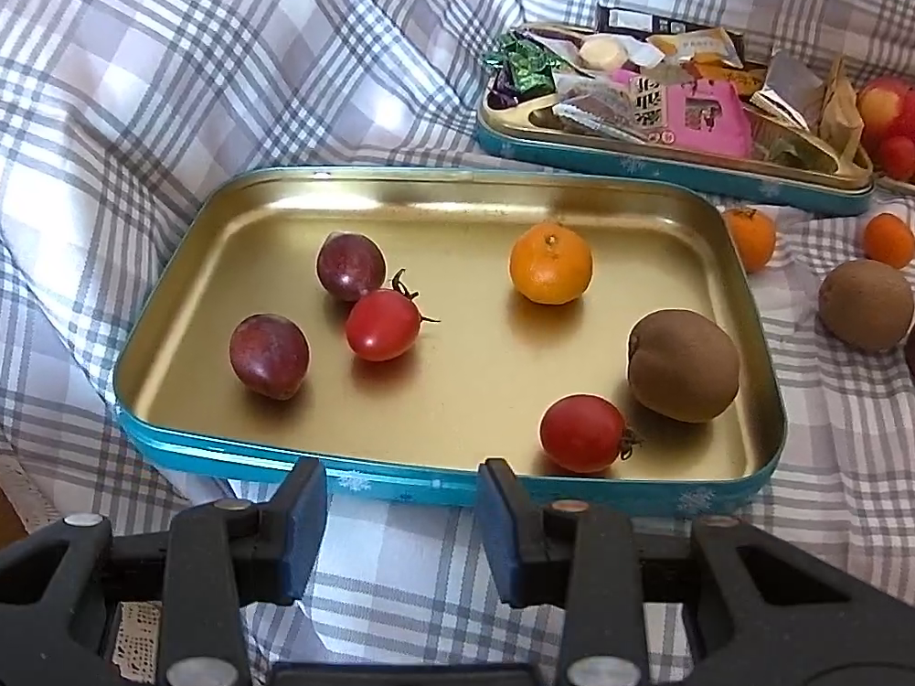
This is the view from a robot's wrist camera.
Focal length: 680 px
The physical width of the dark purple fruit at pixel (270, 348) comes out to 4.0 cm.
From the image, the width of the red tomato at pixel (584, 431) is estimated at 3.5 cm.
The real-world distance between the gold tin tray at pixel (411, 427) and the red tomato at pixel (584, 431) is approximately 8.1 cm.
